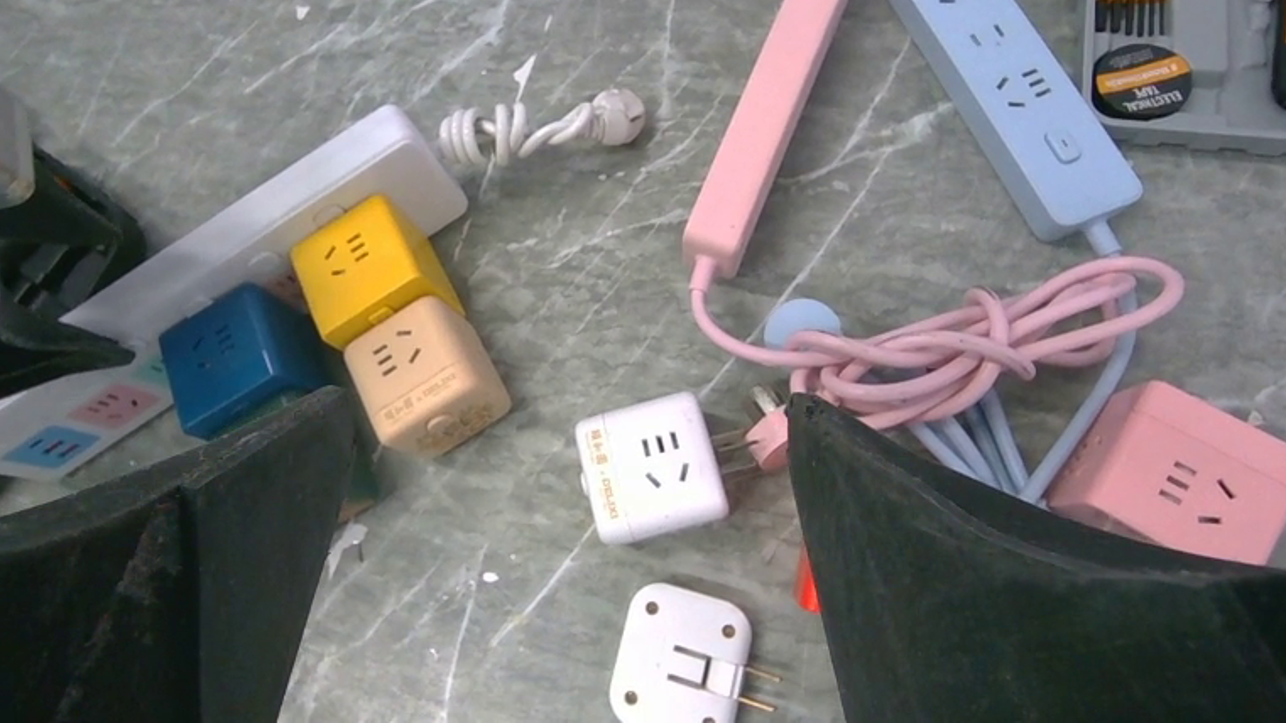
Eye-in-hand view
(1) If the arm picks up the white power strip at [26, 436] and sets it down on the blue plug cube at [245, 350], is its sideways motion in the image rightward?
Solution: Yes.
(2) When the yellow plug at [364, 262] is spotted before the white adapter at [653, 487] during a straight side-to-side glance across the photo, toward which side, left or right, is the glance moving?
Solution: Right.
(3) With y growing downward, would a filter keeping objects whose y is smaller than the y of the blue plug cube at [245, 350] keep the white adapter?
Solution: No.
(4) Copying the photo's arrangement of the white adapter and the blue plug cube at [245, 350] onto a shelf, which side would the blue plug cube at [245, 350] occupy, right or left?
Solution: Left.
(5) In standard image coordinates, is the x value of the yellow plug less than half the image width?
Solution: Yes.
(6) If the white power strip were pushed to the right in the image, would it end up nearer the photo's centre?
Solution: Yes.
